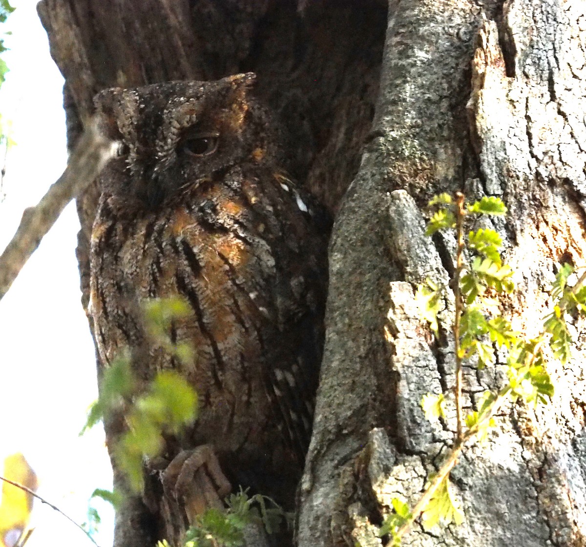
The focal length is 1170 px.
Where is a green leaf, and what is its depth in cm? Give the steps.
Location: (175, 398)
Opposite edges: (161, 372), (186, 424)
Span in pixels = √((186 - 161)² + (424 - 372)²) = 58 px
Real span ≈ 2.5 cm
Depth = focal length · real span / span in pixels = 1170 · 2.5 / 58 = 50.4 cm
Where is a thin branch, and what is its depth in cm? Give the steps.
Location: (459, 310)
Opposite edges: (459, 192), (459, 441)
Span in pixels = 441 - 192 = 249 px
Real span ≈ 8.9 cm
Depth = focal length · real span / span in pixels = 1170 · 8.9 / 249 = 41.8 cm
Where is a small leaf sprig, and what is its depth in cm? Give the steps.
Location: (148, 401)
Opposite edges: (115, 497), (173, 299)
Span in pixels = √((173 - 115)² + (497 - 299)²) = 206 px
Real span ≈ 8.7 cm
Depth = focal length · real span / span in pixels = 1170 · 8.7 / 206 = 49.4 cm
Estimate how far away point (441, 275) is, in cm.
47.8
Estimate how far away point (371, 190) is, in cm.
52.8
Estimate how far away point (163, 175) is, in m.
0.641
